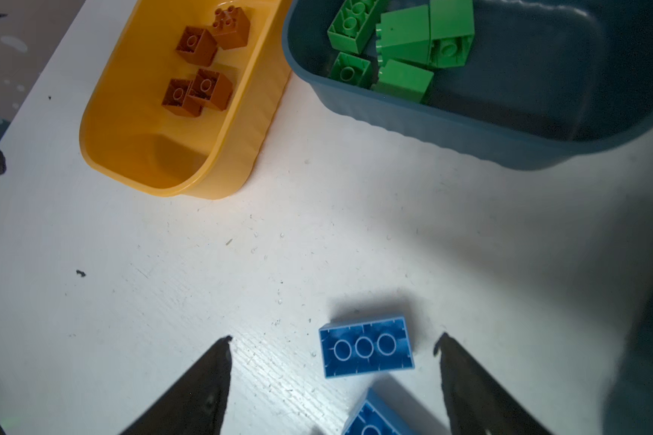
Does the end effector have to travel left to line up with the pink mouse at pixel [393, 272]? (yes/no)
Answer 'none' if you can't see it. none
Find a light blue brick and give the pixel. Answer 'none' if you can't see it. [365, 347]
